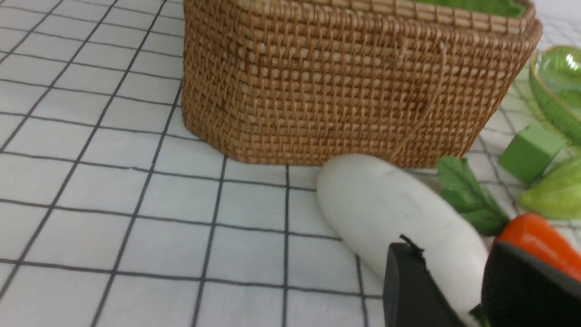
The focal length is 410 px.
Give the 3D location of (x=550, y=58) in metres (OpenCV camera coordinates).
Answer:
(0.325, -0.139, 0.519)

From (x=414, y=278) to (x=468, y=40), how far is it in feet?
0.759

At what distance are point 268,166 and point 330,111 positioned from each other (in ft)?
0.214

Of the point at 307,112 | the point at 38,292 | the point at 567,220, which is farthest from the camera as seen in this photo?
the point at 567,220

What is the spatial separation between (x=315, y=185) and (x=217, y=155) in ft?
0.259

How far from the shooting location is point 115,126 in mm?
317

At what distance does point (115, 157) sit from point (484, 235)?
10.63 inches

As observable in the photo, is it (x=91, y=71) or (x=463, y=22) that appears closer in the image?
(x=463, y=22)

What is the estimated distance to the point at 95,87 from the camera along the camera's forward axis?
0.347 metres

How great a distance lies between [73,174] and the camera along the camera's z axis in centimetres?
27.6

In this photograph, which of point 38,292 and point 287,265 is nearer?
point 38,292

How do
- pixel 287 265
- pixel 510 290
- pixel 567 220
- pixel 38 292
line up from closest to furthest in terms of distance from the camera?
1. pixel 510 290
2. pixel 38 292
3. pixel 287 265
4. pixel 567 220

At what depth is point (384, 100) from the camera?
0.297 m

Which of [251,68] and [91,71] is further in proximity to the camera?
[91,71]

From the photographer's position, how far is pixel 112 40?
40.3 cm

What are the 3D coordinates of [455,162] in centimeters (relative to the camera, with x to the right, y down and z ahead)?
(12.2, -0.5, 30.6)

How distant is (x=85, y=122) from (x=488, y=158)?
35.1 centimetres

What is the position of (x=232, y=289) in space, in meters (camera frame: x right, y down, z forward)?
(-0.035, 0.070, 0.238)

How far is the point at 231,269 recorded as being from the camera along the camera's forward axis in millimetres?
248

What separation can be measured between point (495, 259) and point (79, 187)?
9.85 inches

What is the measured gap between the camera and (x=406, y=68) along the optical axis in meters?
0.280

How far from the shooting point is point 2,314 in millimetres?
203

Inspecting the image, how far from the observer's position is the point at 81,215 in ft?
0.833
